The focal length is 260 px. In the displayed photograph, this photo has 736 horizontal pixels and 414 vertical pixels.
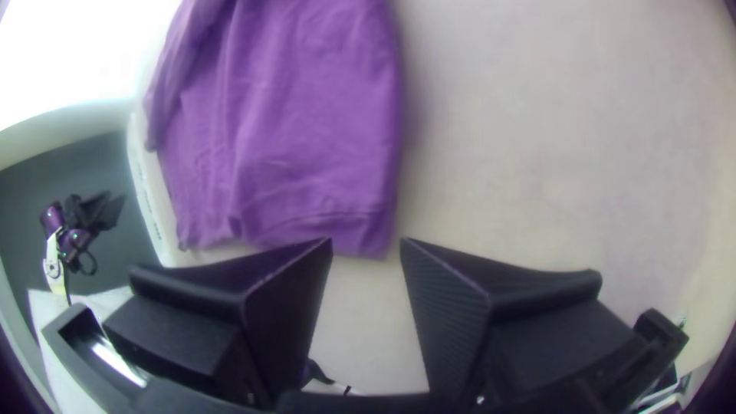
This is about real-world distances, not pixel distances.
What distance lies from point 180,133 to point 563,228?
42.9 cm

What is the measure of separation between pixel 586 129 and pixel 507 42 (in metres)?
0.054

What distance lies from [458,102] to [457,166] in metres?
0.032

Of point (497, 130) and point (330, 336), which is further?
point (330, 336)

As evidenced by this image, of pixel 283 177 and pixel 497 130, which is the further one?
pixel 283 177

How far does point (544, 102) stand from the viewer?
0.312 feet

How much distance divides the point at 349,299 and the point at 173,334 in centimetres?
18.0

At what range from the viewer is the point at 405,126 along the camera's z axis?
0.445 ft

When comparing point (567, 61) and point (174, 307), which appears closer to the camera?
point (174, 307)

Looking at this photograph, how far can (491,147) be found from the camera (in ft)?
0.375

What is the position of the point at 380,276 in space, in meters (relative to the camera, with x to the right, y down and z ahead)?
(0.008, 0.069, 0.171)

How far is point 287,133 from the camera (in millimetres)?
145

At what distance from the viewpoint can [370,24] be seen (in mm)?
117

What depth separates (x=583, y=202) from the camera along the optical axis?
94mm

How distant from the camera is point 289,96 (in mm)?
144

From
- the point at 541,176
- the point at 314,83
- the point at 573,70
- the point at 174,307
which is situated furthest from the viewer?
the point at 314,83

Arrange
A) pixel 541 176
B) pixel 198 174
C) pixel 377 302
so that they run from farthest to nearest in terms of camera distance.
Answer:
1. pixel 198 174
2. pixel 377 302
3. pixel 541 176

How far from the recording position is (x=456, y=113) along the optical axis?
0.392 feet

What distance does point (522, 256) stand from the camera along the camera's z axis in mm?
117

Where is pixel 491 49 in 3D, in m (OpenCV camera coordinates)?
(0.056, -0.058, 0.102)

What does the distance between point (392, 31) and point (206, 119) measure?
8.88 inches

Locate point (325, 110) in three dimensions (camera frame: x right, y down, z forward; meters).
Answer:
(-0.023, -0.035, 0.136)

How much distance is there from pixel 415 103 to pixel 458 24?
0.047m
